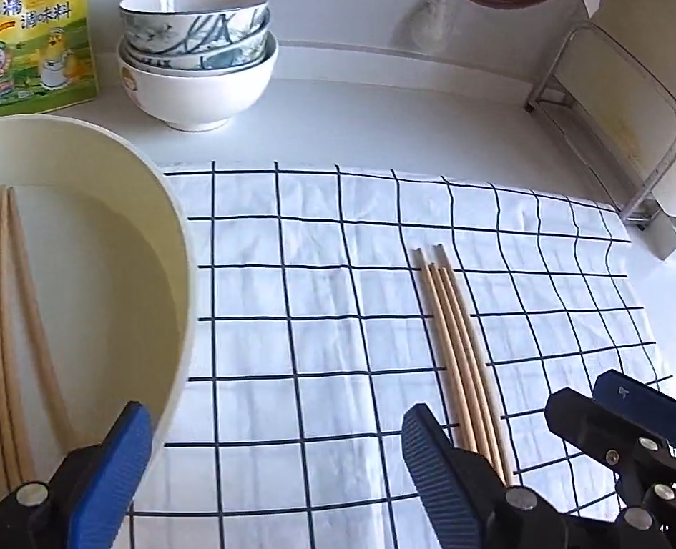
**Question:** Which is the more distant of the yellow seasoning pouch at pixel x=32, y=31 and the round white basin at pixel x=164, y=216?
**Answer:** the yellow seasoning pouch

